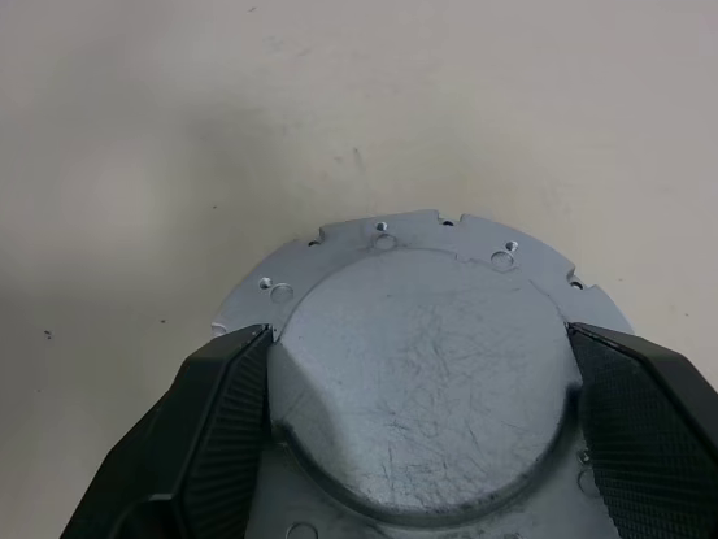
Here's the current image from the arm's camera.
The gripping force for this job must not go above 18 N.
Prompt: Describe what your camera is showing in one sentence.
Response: Two black ribbed gripper fingers sit on either side of a scratched grey disc with a raised round centre and a notched rim, against a pale, slightly marked surface.

Prompt: Where along the depth axis is pixel (447, 283), counting from the camera, in metres? Reply in plain English.
Response: Measured from the camera, pixel (447, 283) is 0.10 m away.

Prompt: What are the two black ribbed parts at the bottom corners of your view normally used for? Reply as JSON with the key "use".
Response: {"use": "gripping and holding objects"}

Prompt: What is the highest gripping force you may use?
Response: The highest gripping force I may use is 18 N.

Prompt: What's the depth to the point located at (425, 388), in metres? Reply in plain English.
Response: The point located at (425, 388) is at a depth of 0.09 m.

Prompt: From this vantage point, how far off is pixel (281, 162), in metres? Reply in plain English.
Response: The camera depth at pixel (281, 162) is 0.18 m.

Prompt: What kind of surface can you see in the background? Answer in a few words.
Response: A plain, pale cream surface

